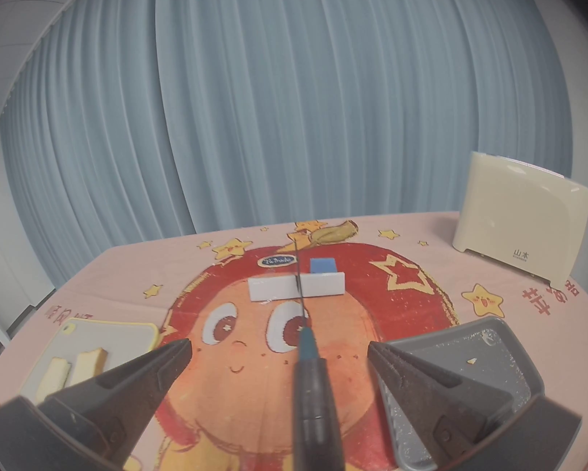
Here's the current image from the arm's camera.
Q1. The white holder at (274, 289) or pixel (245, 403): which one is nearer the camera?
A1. Pixel (245, 403) is the nearer one.

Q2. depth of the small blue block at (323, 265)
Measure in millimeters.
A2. Roughly 278 mm from the viewpoint.

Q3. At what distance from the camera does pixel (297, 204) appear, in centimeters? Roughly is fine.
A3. Close to 94 cm.

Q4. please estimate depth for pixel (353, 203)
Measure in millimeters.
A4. Roughly 926 mm.

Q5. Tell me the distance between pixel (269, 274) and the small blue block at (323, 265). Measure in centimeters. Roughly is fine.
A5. Straight line: 8 cm.

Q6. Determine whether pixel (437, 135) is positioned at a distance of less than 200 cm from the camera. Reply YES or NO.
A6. YES

